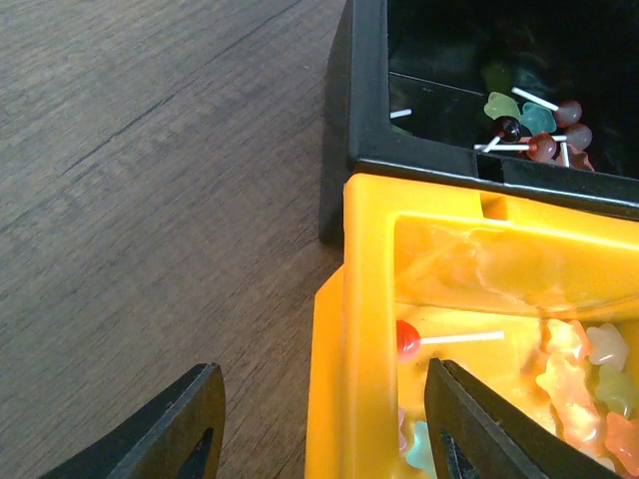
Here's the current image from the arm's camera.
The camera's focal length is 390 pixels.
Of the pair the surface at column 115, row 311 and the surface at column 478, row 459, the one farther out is the surface at column 115, row 311.
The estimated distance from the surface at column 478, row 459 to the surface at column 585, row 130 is 20 centimetres.
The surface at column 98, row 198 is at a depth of 15 centimetres.
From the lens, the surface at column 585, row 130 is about 20 centimetres away.
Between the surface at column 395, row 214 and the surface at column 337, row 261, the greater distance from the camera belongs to the surface at column 337, row 261.
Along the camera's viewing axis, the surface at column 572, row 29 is 18 centimetres out.
